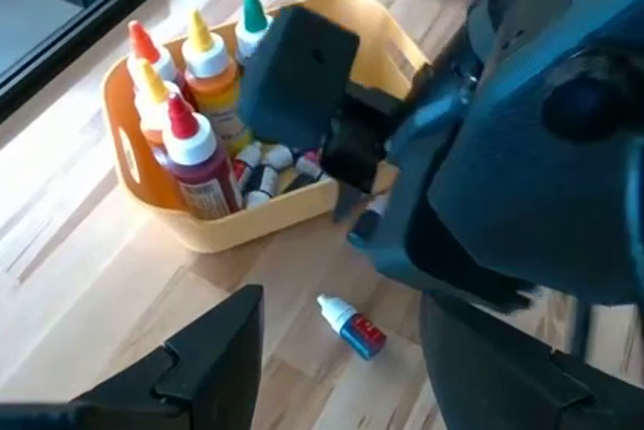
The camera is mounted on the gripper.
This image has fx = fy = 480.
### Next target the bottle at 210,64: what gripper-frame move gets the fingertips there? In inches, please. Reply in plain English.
To get to the bottle at 210,64: 2.9 inches to the left, 2.0 inches up and 8.8 inches forward.

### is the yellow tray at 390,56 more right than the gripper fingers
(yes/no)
yes

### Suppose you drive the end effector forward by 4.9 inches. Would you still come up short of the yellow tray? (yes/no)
yes

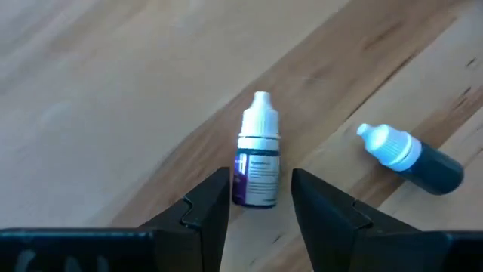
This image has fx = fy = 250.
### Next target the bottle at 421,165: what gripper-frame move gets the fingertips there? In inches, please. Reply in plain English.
To get to the bottle at 421,165: 2.8 inches to the right, 0.3 inches up and 0.1 inches forward.

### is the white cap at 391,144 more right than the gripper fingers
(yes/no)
yes

